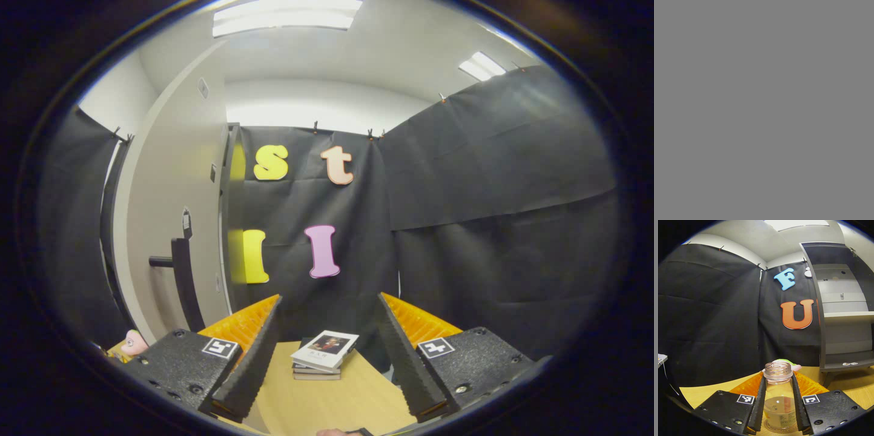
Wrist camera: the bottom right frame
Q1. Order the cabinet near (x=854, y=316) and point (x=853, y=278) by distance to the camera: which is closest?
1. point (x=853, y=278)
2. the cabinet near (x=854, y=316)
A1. 2

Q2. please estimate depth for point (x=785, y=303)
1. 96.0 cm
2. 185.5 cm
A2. 1

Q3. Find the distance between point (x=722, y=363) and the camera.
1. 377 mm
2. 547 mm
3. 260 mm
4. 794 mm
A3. 4

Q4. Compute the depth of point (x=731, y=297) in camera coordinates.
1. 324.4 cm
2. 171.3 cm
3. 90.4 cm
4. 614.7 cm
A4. 3

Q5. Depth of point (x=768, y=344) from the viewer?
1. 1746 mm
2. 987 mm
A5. 2

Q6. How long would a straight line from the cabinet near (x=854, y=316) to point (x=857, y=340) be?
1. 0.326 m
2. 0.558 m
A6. 1

